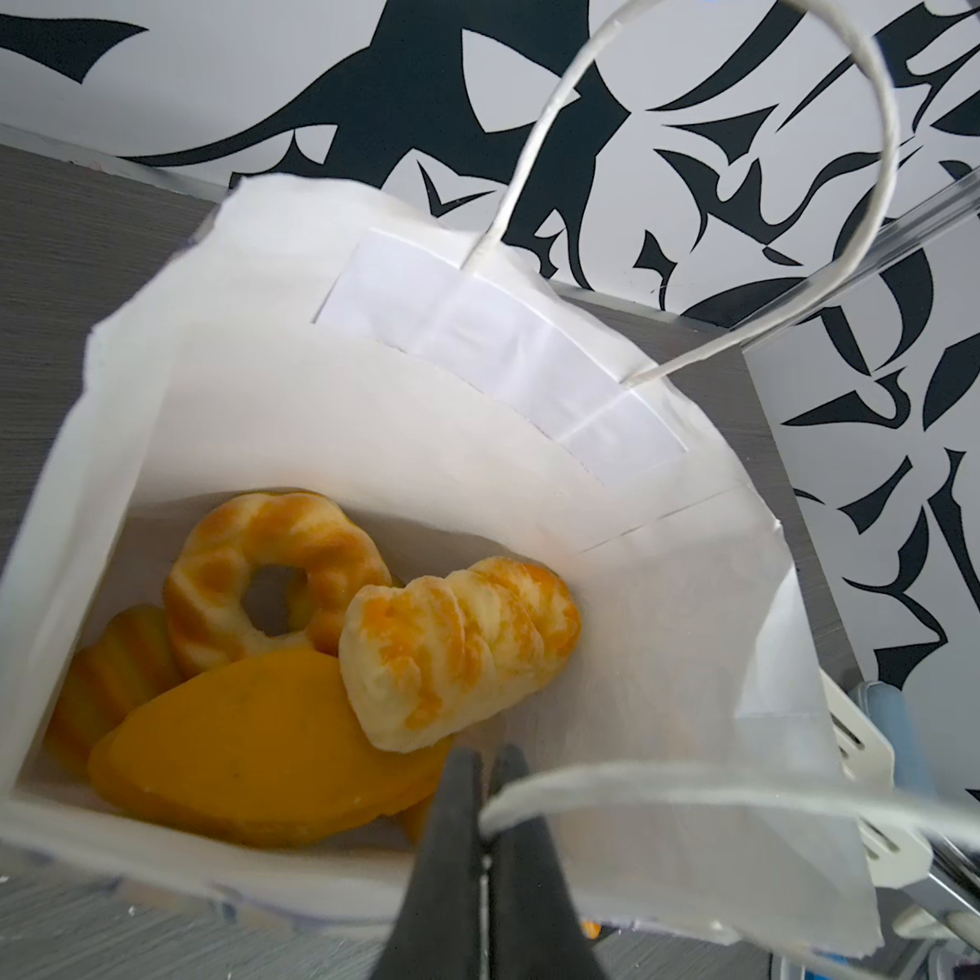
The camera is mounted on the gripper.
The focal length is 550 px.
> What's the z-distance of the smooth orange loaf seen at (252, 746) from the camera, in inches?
8.0 inches.
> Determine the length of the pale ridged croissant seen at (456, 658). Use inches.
4.1 inches.
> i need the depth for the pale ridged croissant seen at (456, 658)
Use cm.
21.1 centimetres.
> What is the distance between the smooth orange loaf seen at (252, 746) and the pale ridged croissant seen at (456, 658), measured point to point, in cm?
8.1 centimetres.
